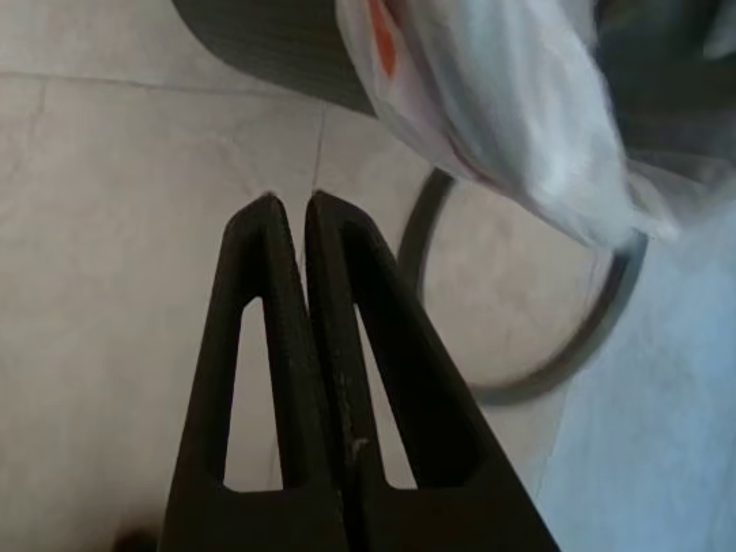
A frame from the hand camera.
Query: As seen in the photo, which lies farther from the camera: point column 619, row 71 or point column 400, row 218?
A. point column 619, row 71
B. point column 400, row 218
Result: B
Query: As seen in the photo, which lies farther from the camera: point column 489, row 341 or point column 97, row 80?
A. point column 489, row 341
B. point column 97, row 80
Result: A
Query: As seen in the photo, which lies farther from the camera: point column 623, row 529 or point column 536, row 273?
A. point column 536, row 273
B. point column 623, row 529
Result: B
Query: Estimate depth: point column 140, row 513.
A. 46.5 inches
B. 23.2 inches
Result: B
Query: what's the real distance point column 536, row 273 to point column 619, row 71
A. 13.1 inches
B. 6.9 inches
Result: A
